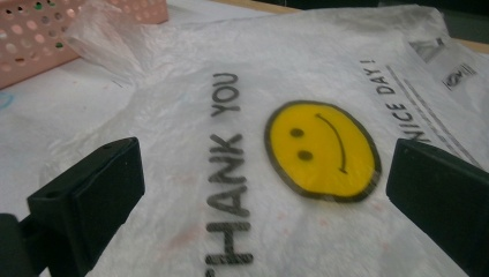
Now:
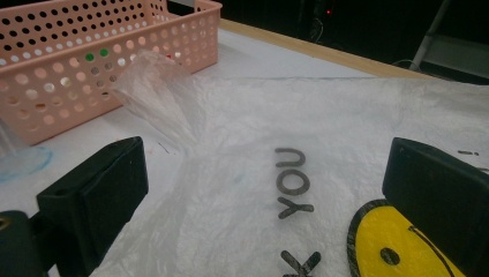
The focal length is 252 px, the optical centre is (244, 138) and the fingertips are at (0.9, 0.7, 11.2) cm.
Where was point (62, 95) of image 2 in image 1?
[16, 42]
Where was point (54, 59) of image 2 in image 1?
[2, 6]
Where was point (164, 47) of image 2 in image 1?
[112, 2]
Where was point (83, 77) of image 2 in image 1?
[34, 26]
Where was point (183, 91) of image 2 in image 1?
[131, 35]
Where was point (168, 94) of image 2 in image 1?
[116, 35]
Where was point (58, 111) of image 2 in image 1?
[14, 58]
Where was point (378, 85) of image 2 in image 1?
[300, 17]
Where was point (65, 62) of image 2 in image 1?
[14, 10]
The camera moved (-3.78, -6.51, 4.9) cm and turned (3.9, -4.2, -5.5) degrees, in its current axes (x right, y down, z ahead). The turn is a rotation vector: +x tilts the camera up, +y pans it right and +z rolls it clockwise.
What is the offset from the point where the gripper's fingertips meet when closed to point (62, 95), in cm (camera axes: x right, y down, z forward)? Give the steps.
In image 1: (16, 42)
Lens distortion: small
Corrected for the turn = (16, 42) rotated by (-3.9, 4.2, 5.5) degrees = (61, 47)
Disparity in y = 47 − 95 = -48 px
Pixels from centre = 47 − 138 = -91 px
Depth = (focal length × move down − pixels from centre × move ahead) ÷ disparity = (252 × (-6.51) − (-91) × 4.9) ÷ (-48) = (-1640.52 − (-445.9)) ÷ (-48) = -1194.62 ÷ (-48) = 24.9 cm
Right of the camera ≈ -18.2 cm
Down from the camera ≈ -4.3 cm
From the fingertips = (right, down, depth) − fingertips = (-18.2, -4.3, 24.9) − (0.9, 0.7, 11.2) = (-19.1, -5.0, 13.7) cm
Between the fingers? no
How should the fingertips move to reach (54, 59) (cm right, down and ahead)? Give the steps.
In image 1: (2, 6)
Lens distortion: small
Corrected for the turn = (2, 6) rotated by (-3.9, 4.2, 5.5) degrees = (54, 15)
Disparity in y = 15 − 59 = -44 px
Pixels from centre = 15 − 138 = -123 px
Depth = (focal length × move down − pixels from centre × move ahead) ÷ disparity = (252 × (-6.51) − (-123) × 4.9) ÷ (-44) = (-1640.52 − (-602.7)) ÷ (-44) = -1037.82 ÷ (-44) = 23.6 cm
Right of the camera ≈ -18.0 cm
Down from the camera ≈ -7.5 cm
From the fingertips = (right, down, depth) − fingertips = (-18.0, -7.5, 23.6) − (0.9, 0.7, 11.2) = (-18.9, -8.2, 12.4) cm
Between the fingers? no
